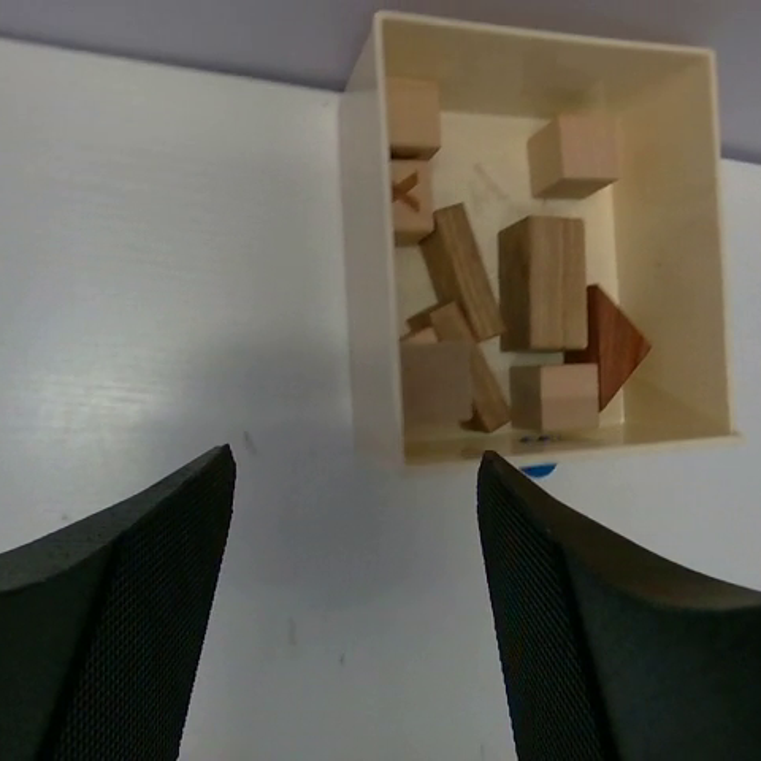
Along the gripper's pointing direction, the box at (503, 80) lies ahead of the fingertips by 193 millimeters.
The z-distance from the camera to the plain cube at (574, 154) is 281 millimeters.
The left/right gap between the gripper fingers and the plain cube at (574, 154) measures 94 millimeters right.
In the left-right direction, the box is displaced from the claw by 59 millimeters right.
